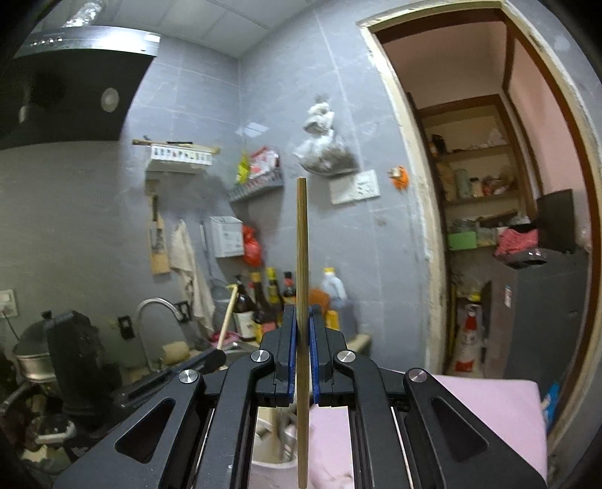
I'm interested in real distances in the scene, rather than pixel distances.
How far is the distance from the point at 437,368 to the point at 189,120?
1416 mm

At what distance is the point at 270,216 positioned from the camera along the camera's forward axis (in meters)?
0.999

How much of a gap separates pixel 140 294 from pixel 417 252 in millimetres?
926

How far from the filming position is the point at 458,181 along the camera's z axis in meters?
1.492

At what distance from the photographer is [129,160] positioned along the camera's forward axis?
65.1 centimetres

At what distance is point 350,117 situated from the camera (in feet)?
2.329

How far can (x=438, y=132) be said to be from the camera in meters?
1.555

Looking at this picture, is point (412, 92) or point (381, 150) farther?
point (412, 92)

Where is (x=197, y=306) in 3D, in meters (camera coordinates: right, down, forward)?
(-0.367, 0.200, 0.771)

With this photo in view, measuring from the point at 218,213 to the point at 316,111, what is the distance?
580mm

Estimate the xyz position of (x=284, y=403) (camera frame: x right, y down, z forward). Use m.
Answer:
(-0.005, 0.051, 0.065)

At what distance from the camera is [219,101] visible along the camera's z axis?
97.7 cm

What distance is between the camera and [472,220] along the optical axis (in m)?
1.417

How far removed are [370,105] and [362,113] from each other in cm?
4.3

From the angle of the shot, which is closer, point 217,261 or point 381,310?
point 381,310

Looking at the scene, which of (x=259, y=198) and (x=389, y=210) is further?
(x=259, y=198)

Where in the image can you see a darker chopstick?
(302, 241)

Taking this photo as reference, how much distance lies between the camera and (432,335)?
0.623 metres
